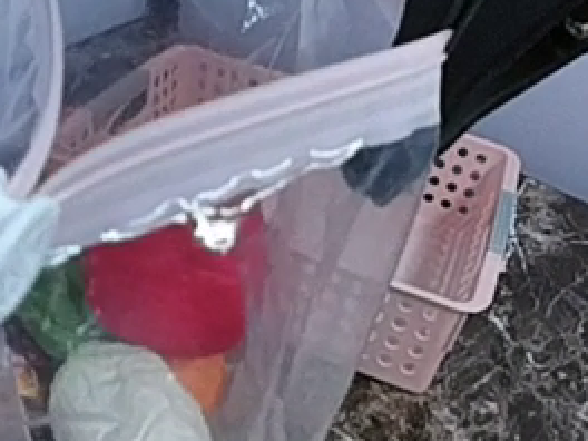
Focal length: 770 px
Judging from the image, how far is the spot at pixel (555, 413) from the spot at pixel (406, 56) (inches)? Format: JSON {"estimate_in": 16}
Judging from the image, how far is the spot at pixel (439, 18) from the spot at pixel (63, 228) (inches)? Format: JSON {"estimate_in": 3}
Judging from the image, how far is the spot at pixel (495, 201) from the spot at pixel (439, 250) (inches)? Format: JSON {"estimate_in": 3}
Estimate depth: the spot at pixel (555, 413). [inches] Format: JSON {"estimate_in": 19}
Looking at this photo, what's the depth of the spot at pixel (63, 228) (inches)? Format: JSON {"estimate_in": 4}
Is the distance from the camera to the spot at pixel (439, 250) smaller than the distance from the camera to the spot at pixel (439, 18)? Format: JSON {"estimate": false}
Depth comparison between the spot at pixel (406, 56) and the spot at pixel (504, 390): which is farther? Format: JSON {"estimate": "spot at pixel (504, 390)"}
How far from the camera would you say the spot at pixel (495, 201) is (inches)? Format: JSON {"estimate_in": 21}
